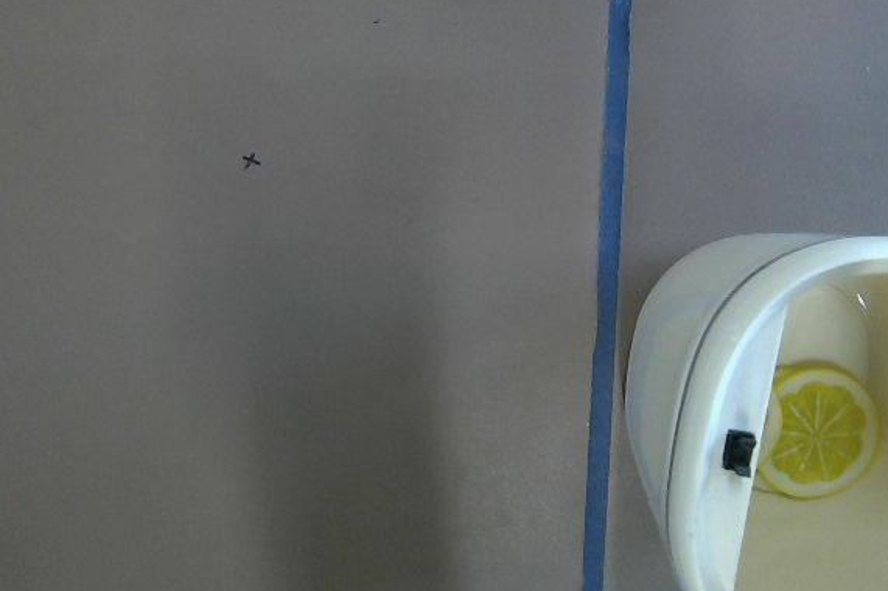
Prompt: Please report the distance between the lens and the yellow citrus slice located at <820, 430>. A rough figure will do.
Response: approximately 13 inches

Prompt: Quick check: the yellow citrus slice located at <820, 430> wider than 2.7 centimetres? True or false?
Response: true

